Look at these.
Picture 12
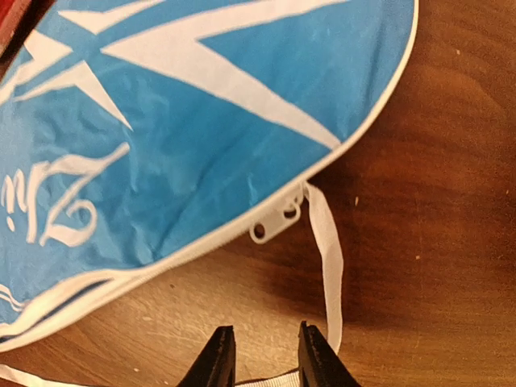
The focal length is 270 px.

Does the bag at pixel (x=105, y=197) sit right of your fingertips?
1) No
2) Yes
1
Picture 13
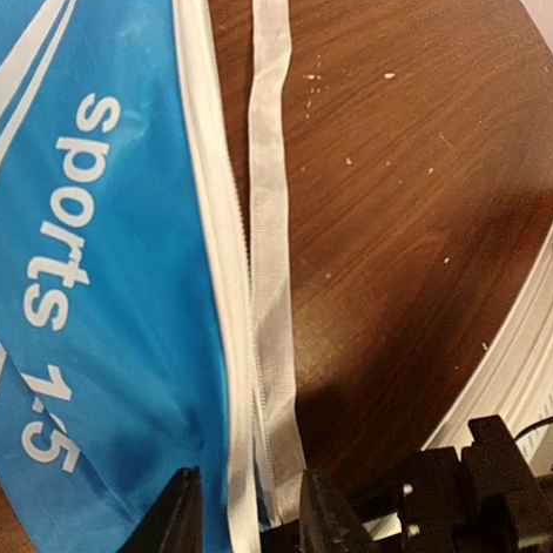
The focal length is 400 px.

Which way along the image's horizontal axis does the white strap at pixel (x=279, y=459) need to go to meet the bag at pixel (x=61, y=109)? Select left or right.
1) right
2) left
2
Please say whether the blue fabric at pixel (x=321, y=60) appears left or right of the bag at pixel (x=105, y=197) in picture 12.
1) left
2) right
2
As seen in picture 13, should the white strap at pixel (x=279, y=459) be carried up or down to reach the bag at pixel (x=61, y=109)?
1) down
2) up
2
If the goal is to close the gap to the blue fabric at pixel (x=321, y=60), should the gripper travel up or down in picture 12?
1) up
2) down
1
